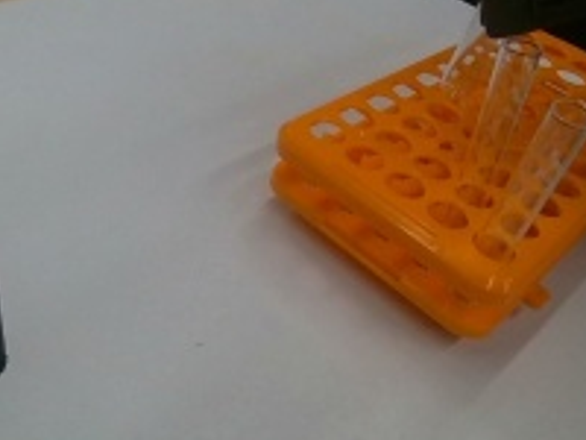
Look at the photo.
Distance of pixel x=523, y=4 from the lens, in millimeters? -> Pixel x=523, y=4 sits about 274 millimeters away.
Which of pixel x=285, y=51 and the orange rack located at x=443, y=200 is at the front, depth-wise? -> Closer: the orange rack located at x=443, y=200
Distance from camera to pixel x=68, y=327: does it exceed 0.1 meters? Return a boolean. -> true
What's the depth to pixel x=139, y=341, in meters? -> Looks like 0.249 meters.
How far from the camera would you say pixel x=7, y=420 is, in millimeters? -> The depth is 212 millimeters.
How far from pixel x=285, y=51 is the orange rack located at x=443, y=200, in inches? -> I get 8.3 inches.
